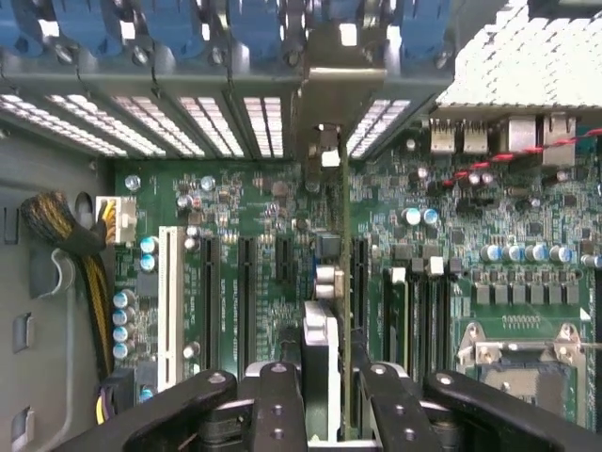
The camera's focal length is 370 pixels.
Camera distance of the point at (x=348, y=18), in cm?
9.6 cm.
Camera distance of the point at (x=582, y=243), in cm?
21.3 cm.
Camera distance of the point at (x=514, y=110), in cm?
17.9 cm.
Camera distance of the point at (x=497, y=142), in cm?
19.5 cm.
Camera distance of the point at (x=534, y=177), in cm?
21.3 cm.
